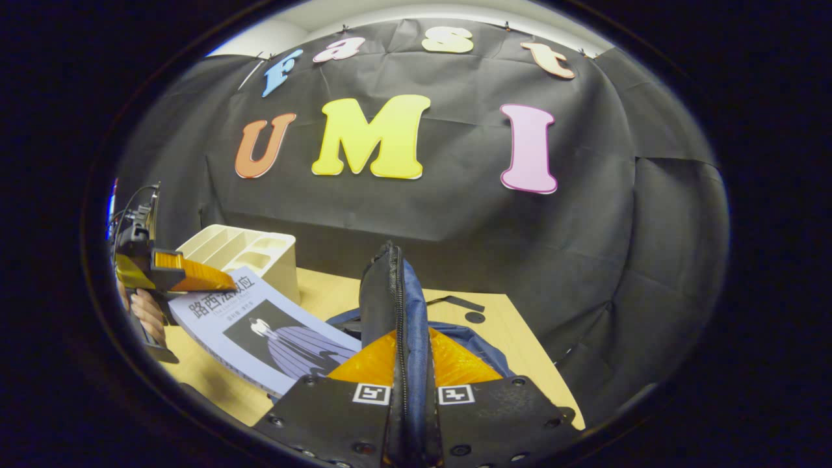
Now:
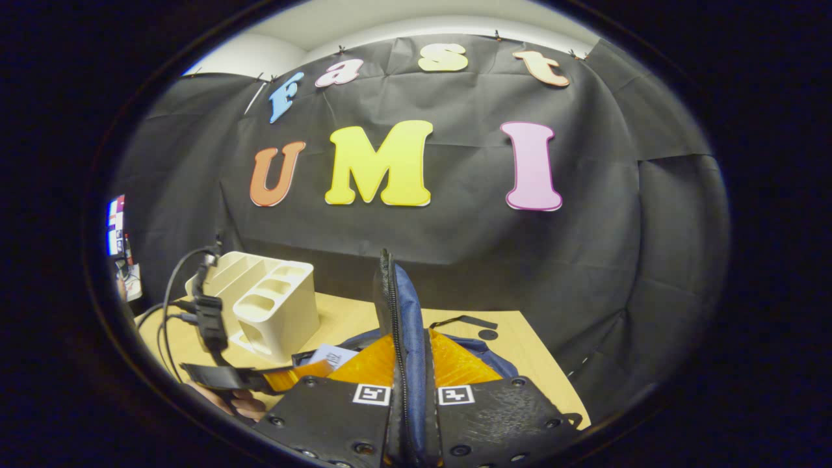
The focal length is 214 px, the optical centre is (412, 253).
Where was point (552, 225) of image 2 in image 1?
[545, 208]
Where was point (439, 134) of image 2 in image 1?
[436, 109]
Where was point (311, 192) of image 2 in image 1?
[298, 163]
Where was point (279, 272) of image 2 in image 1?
[260, 245]
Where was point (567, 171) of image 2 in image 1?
[565, 157]
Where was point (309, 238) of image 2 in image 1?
[292, 210]
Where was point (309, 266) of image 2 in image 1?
[291, 238]
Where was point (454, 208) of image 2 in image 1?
[446, 183]
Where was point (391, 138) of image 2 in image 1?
[386, 111]
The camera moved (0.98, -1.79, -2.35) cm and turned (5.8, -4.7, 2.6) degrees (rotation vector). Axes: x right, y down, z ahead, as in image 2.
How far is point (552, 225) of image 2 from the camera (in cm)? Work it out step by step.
Same point in image 1: (545, 208)
Lens distortion: too large to triangulate
Estimated depth ≈ 50.4 cm
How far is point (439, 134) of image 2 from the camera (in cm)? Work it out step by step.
Same point in image 1: (436, 109)
Lens distortion: too large to triangulate
Estimated depth ≈ 54.6 cm
